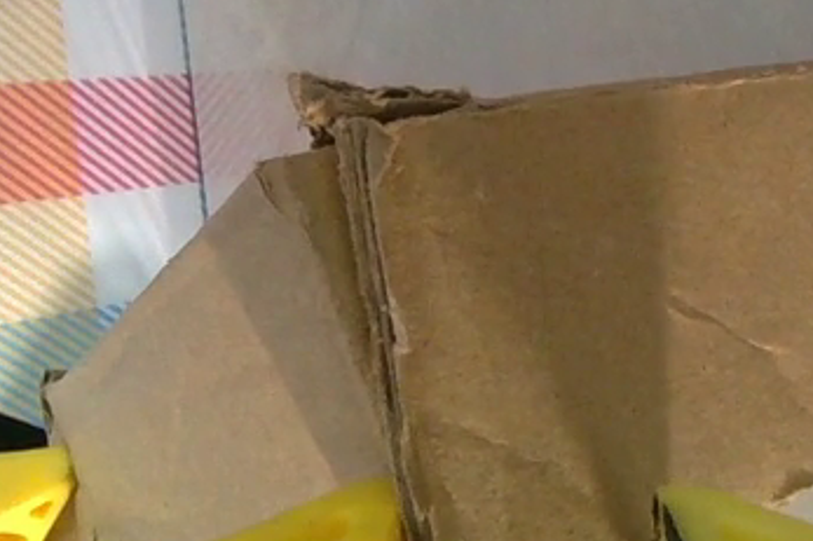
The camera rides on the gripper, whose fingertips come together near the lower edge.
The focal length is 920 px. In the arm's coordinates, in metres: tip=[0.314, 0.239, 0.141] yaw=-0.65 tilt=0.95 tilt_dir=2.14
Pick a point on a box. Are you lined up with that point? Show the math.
Box: at (725, 300)
Spot straight below the gripper: (544, 531)
Gap right in the image ≈ -0.004 m
Gap up in the image ≈ 0.017 m
Image right, in the arm's axes = (cos(yaw), sin(yaw)) = (cos(-0.65), sin(-0.65)) = (0.796, -0.605)
Image up, in the arm's axes = (-sin(yaw), cos(yaw)) = (0.605, 0.796)
Move = gap right · image right + gap up · image up = -0.004 · (0.796, -0.605) + 0.017 · (0.605, 0.796) = (0.007, 0.016) m
Target = tip + move = (0.314, 0.239) + (0.007, 0.016) = (0.321, 0.255) m
Distance to move = √(0.007² + 0.016²) = 0.017 m
Lined up (within 0.02 m)? 0.017 < 0.02, so yes
